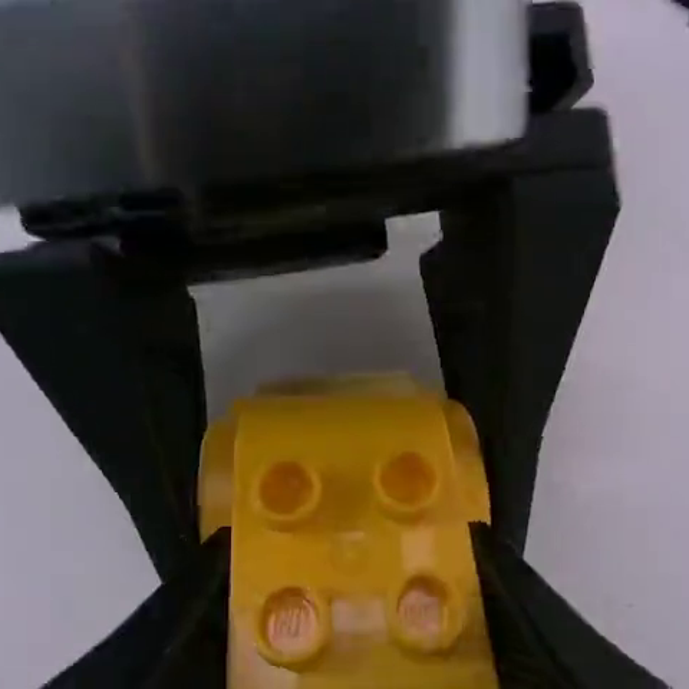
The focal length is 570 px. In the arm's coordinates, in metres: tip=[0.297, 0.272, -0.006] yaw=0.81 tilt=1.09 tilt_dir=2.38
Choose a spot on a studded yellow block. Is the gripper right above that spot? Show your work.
Studded yellow block: pixel (346, 488)
Going straight down, the gripper lands at: (354, 557)
Error right in the image ≈ -0.001 m
Error up in the image ≈ 0.004 m
Image right, in the arm's axes = (cos(yaw), sin(yaw)) = (cos(0.81), sin(0.81)) = (0.689, 0.724)
Image up, in the arm's axes = (-sin(yaw), cos(yaw)) = (-0.724, 0.689)
Move = error right × image right + error up × image up = -0.001 × (0.689, 0.724) + 0.004 × (-0.724, 0.689) = (-0.004, 0.002) m
New position = tip + move = (0.297, 0.272) + (-0.004, 0.002) = (0.293, 0.274) m
Length of the move = √((-0.004)² + 0.002²) = 0.004 m
Lined up (within 0.02 m)? 0.004 < 0.02, so yes
